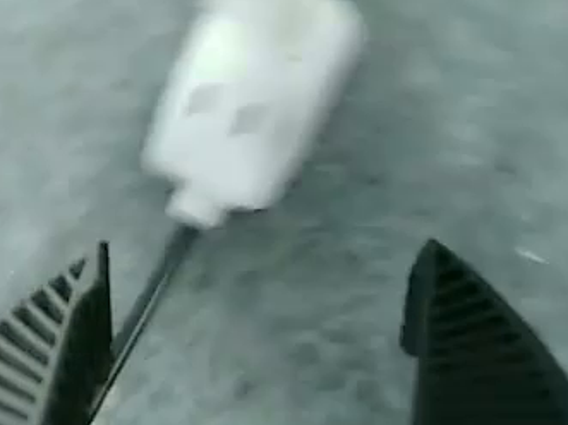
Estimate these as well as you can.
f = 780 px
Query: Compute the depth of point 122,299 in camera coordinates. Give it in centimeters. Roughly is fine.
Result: 18
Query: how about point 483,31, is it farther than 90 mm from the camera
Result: yes
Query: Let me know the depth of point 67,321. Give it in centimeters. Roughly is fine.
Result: 10
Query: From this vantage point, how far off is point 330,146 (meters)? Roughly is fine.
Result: 0.17
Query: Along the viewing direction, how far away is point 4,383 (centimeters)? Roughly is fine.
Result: 9
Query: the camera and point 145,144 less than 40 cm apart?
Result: yes
